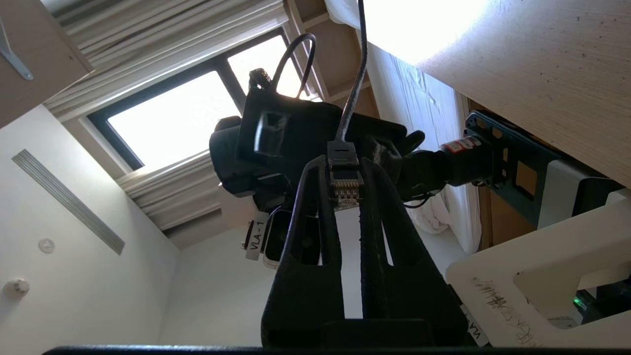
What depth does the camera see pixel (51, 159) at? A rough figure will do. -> Its depth is about 91 inches.
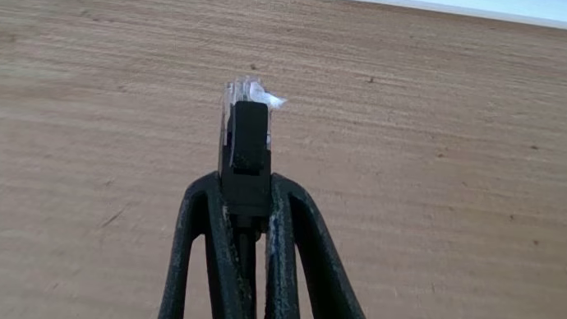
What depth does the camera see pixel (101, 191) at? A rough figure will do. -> Its depth is about 7 inches.
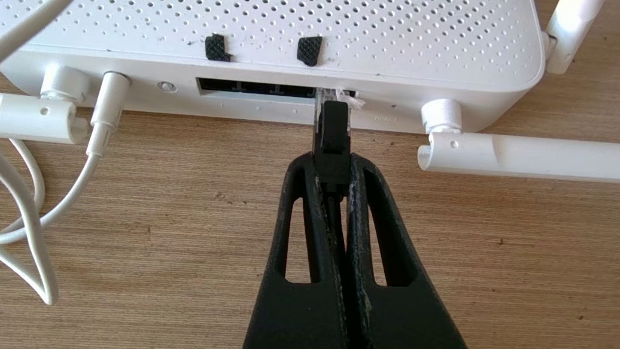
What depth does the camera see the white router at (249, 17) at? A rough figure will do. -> Its depth is about 5 inches.
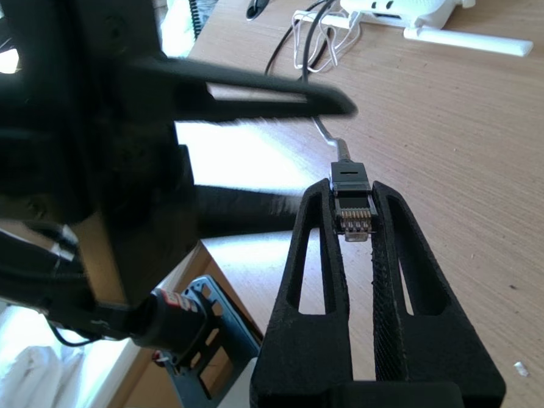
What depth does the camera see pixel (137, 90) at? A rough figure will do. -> Its depth is about 6 inches.
